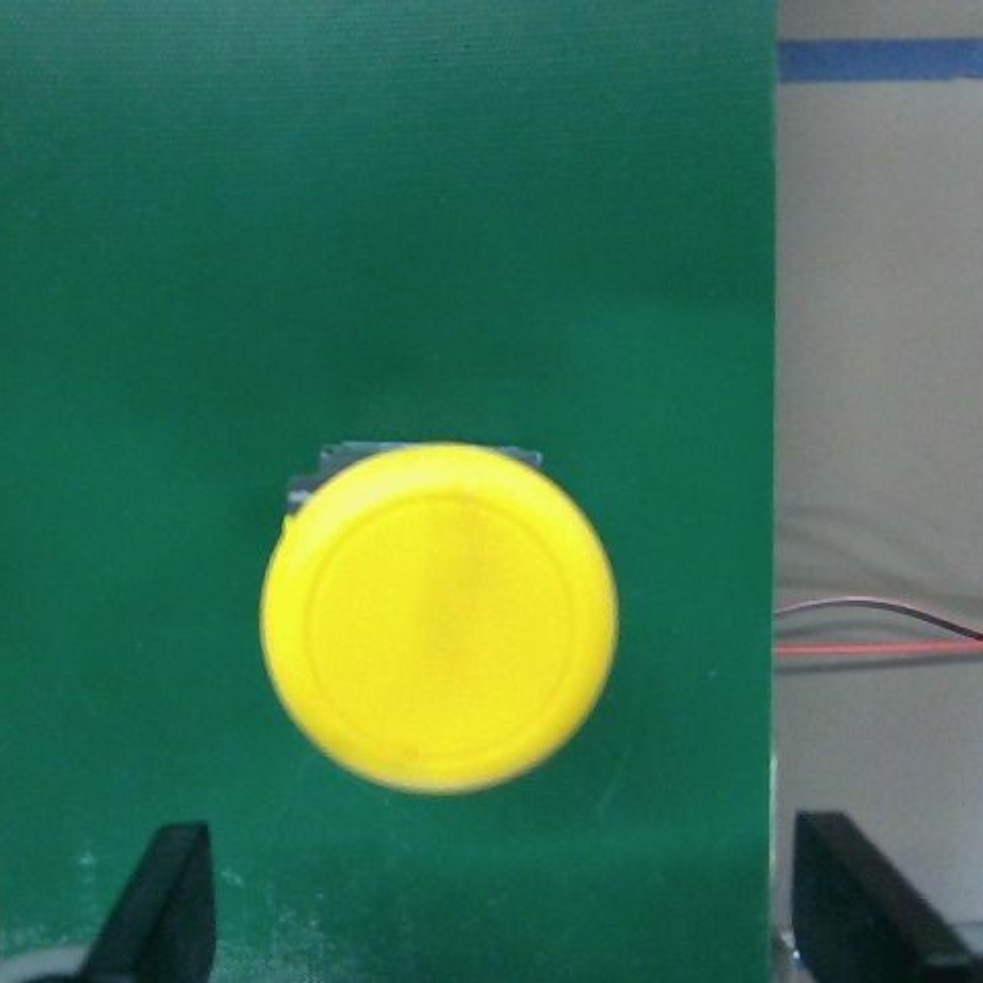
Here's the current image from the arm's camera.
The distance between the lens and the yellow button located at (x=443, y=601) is 132 millimeters.
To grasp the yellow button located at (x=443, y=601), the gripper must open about 51 millimeters.
